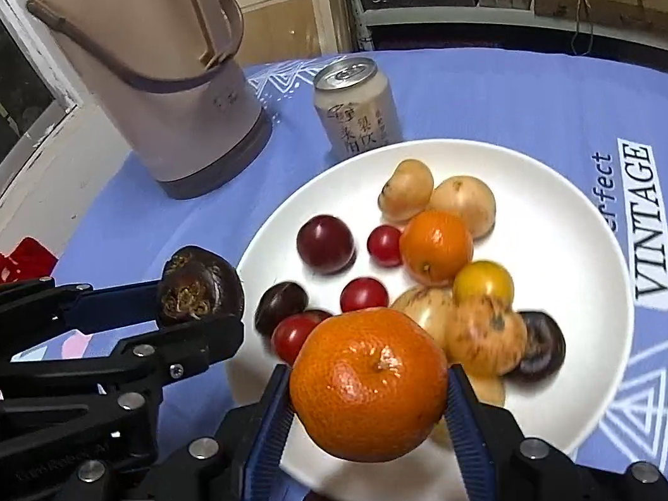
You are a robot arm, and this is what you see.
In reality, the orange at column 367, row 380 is 4.6 cm wide.
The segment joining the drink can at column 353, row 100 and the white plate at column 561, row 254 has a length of 19.0 cm.
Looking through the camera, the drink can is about 27.8 cm away.
